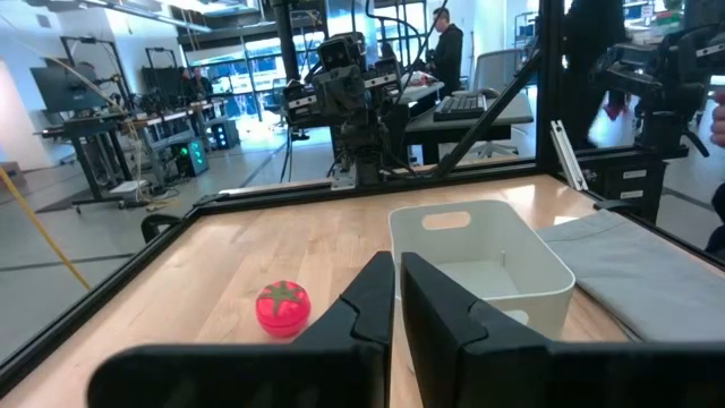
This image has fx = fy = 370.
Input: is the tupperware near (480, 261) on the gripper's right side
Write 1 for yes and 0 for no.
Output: 1
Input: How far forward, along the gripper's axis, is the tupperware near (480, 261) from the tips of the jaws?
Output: 30.5 cm
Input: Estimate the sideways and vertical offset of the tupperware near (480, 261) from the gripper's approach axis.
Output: right: 13.1 cm and down: 16.0 cm
